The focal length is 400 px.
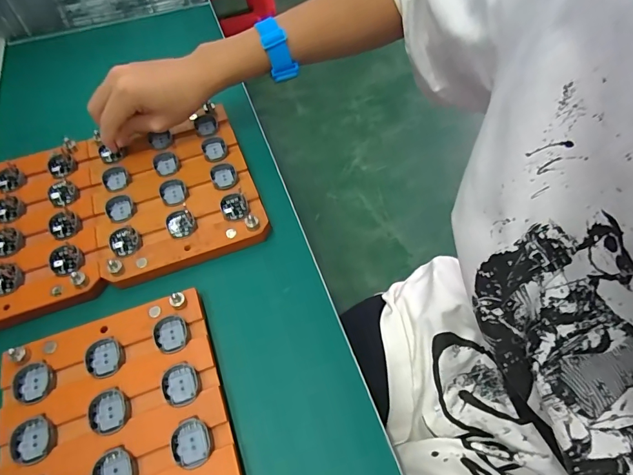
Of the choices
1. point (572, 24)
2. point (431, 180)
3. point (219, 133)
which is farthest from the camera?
point (431, 180)

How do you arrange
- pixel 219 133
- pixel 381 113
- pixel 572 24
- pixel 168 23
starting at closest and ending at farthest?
1. pixel 572 24
2. pixel 219 133
3. pixel 168 23
4. pixel 381 113

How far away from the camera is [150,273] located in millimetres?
343

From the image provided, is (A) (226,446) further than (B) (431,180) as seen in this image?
No

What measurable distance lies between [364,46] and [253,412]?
1.186 ft

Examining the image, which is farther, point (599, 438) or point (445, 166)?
point (445, 166)

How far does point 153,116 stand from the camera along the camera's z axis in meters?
0.382

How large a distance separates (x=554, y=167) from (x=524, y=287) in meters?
0.101

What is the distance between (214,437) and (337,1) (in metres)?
0.391

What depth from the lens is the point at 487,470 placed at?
35.7 cm

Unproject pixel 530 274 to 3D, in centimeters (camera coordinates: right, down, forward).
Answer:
(16.6, 2.9, 31.6)

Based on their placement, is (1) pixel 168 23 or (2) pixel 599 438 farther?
(1) pixel 168 23

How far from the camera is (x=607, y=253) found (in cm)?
26.1

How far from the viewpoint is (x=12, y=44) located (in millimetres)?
577

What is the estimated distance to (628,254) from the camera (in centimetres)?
24.4

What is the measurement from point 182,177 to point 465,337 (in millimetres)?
327

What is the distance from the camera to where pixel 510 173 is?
11.02 inches

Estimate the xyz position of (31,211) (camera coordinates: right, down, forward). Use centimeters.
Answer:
(-27.0, -2.5, 37.9)

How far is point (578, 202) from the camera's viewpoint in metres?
0.268

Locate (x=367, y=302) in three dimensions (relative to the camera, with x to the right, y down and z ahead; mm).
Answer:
(58, 75, 464)

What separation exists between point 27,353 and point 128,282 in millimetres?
86

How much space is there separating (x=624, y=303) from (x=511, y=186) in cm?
10.1

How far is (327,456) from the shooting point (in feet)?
0.946
